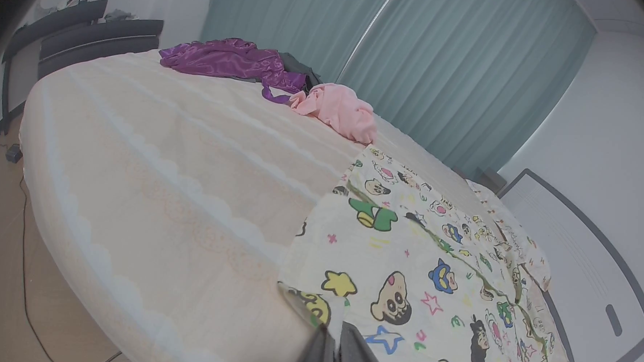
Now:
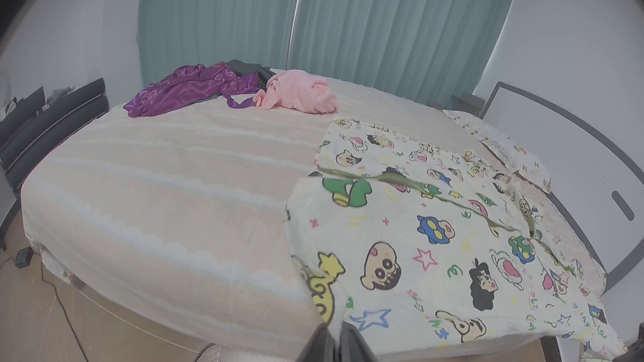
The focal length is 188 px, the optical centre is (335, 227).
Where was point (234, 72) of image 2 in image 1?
[283, 65]
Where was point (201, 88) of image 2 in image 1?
[242, 66]
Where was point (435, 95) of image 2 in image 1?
[461, 162]
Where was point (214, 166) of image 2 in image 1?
[205, 153]
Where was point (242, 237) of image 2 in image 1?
[189, 282]
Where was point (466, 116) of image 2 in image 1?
[487, 192]
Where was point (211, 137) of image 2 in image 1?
[223, 118]
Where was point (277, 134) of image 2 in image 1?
[300, 144]
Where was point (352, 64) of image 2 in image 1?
[395, 106]
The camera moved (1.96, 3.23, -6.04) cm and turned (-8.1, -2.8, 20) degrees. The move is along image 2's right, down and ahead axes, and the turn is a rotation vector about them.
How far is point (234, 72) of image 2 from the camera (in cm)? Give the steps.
In image 1: (283, 65)
Lens distortion: too large to triangulate
Depth ≈ 42.4 cm
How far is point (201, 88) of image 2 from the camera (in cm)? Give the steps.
In image 1: (242, 66)
Lens distortion: too large to triangulate
Depth ≈ 36.5 cm
